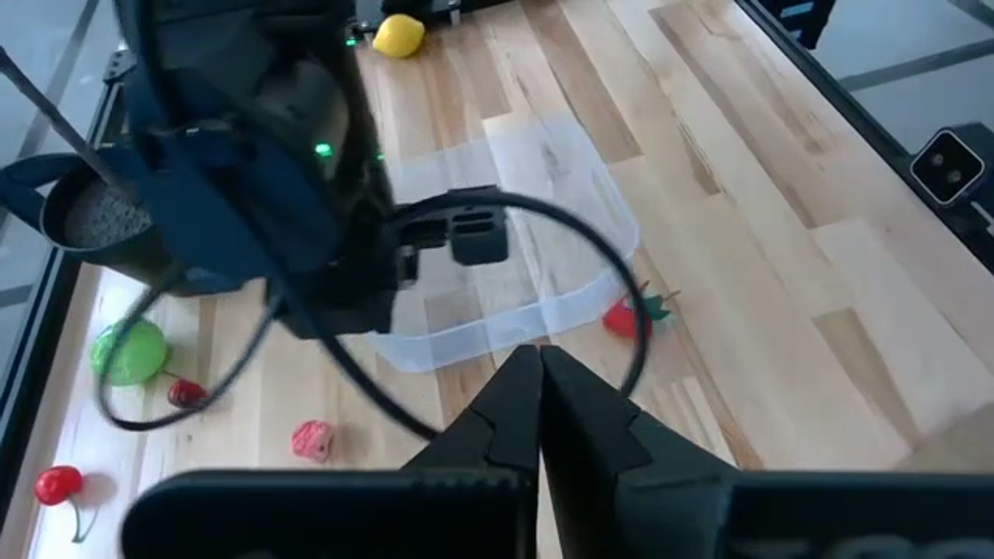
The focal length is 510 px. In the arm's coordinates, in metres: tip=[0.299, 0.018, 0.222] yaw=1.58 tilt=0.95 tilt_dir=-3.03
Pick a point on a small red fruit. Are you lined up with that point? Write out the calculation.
Small red fruit: at (184, 395)
Spot straight below the gripper: (576, 531)
Error right in the image ≈ -0.275 m
Error up in the image ≈ 0.092 m
Image right, in the arm's axes = (cos(yaw), sin(yaw)) = (cos(1.58), sin(1.58)) = (-0.009, 1.000)
Image up, in the arm's axes = (-sin(yaw), cos(yaw)) = (-1.000, -0.009)
Move = error right · image right + error up · image up = -0.275 · (-0.009, 1.000) + 0.092 · (-1.000, -0.009) = (-0.090, -0.276) m
Target = tip + move = (0.299, 0.018) + (-0.090, -0.276) = (0.209, -0.258) m
Distance to move = √((-0.090)² + (-0.276)²) = 0.290 m
Lined up (within 0.02 m)? 0.290 ≥ 0.02, so no
